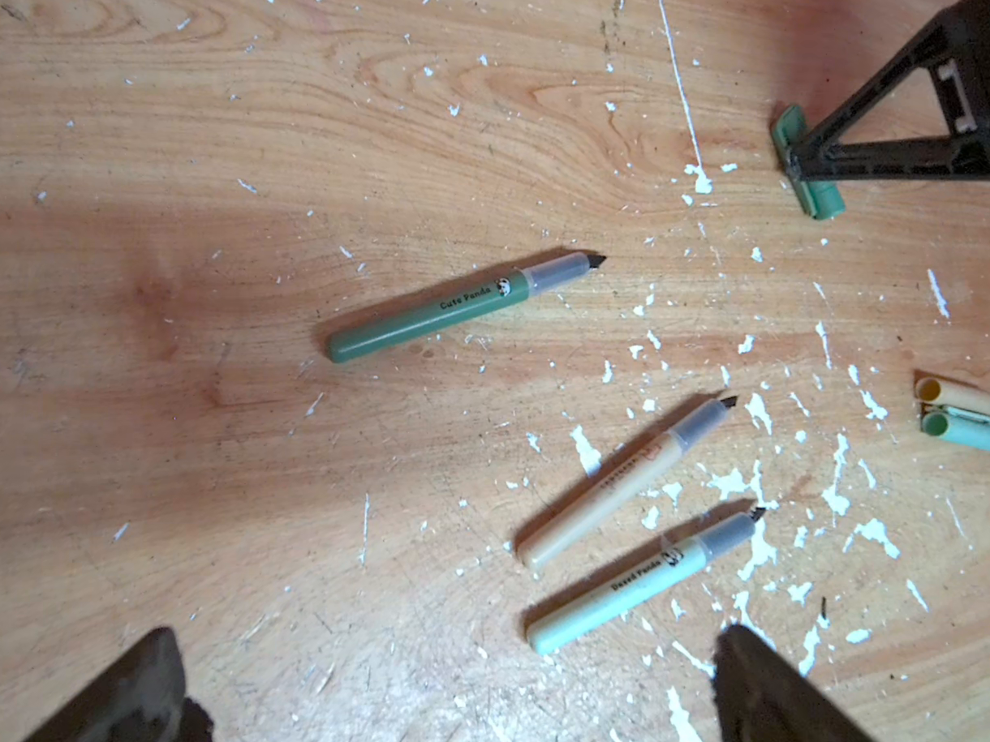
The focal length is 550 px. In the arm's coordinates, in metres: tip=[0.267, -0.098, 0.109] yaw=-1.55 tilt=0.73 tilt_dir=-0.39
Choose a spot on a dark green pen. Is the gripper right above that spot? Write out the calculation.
Dark green pen: at (538, 278)
Where the gripper would land: (341, 558)
Error right in the image ≈ 0.072 m
Error up in the image ≈ 0.096 m
Image right, in the arm's axes = (cos(yaw), sin(yaw)) = (cos(-1.55), sin(-1.55)) = (0.021, -1.000)
Image up, in the arm's axes = (-sin(yaw), cos(yaw)) = (1.000, 0.021)
Move = error right × image right + error up × image up = 0.072 × (0.021, -1.000) + 0.096 × (1.000, 0.021) = (0.098, -0.070) m
Goal = tip + move = (0.267, -0.098) + (0.098, -0.070) = (0.365, -0.168) m
Distance to move = √(0.098² + (-0.070)²) = 0.120 m
Lined up (within 0.02 m)? 0.120 ≥ 0.02, so no
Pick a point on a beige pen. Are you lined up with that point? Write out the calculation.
Beige pen: at (668, 448)
Where the gripper would land: (341, 558)
Error right in the image ≈ 0.130 m
Error up in the image ≈ 0.034 m
Image right, in the arm's axes = (cos(yaw), sin(yaw)) = (cos(-1.55), sin(-1.55)) = (0.021, -1.000)
Image up, in the arm's axes = (-sin(yaw), cos(yaw)) = (1.000, 0.021)
Move = error right × image right + error up × image up = 0.130 × (0.021, -1.000) + 0.034 × (1.000, 0.021) = (0.037, -0.129) m
Goal = tip + move = (0.267, -0.098) + (0.037, -0.129) = (0.304, -0.227) m
Distance to move = √(0.037² + (-0.129)²) = 0.134 m
Lined up (within 0.02 m)? 0.134 ≥ 0.02, so no
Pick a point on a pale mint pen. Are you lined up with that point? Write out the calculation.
Pale mint pen: at (689, 555)
Where the gripper would land: (341, 558)
Error right in the image ≈ 0.138 m
Error up in the image ≈ -0.006 m
Image right, in the arm's axes = (cos(yaw), sin(yaw)) = (cos(-1.55), sin(-1.55)) = (0.021, -1.000)
Image up, in the arm's axes = (-sin(yaw), cos(yaw)) = (1.000, 0.021)
Move = error right × image right + error up × image up = 0.138 × (0.021, -1.000) + (-0.006) × (1.000, 0.021) = (-0.003, -0.138) m
Goal = tip + move = (0.267, -0.098) + (-0.003, -0.138) = (0.264, -0.236) m
Distance to move = √((-0.003)² + (-0.138)²) = 0.138 m
Lined up (within 0.02 m)? 0.138 ≥ 0.02, so no
